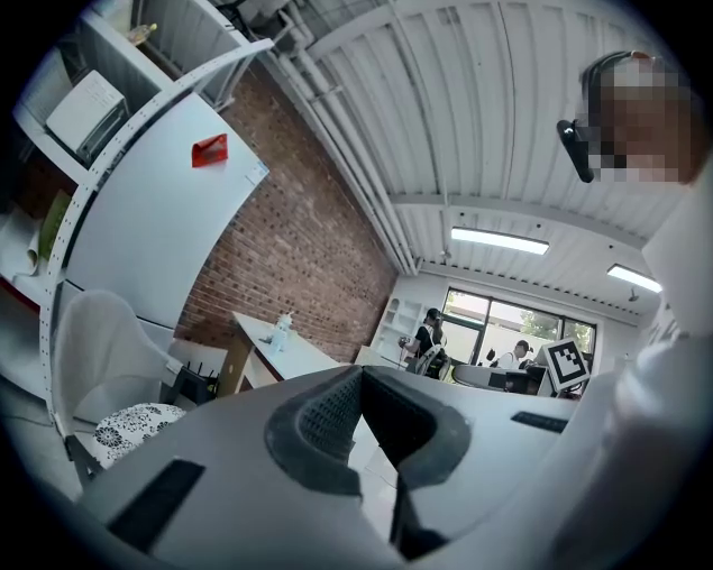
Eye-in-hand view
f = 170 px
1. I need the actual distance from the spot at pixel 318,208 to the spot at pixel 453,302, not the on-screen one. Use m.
around 3.324 m
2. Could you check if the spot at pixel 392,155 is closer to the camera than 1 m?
no
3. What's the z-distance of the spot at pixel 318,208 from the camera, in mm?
around 1697 mm
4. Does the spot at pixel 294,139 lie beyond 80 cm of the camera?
yes
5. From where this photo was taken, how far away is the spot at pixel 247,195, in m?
around 0.645 m
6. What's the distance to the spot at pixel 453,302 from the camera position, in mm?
around 3451 mm
